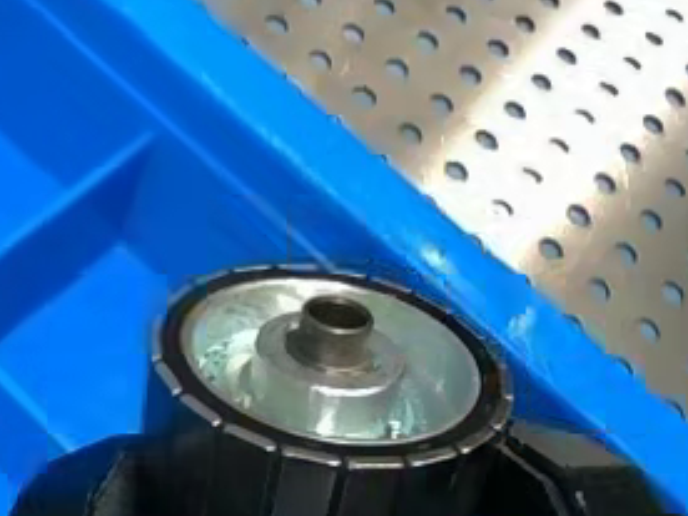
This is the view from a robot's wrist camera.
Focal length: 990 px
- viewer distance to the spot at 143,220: 0.19 m
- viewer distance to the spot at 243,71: 0.16 m
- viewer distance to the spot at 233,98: 0.15 m
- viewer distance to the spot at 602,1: 0.35 m
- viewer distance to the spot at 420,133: 0.29 m
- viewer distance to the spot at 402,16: 0.31 m
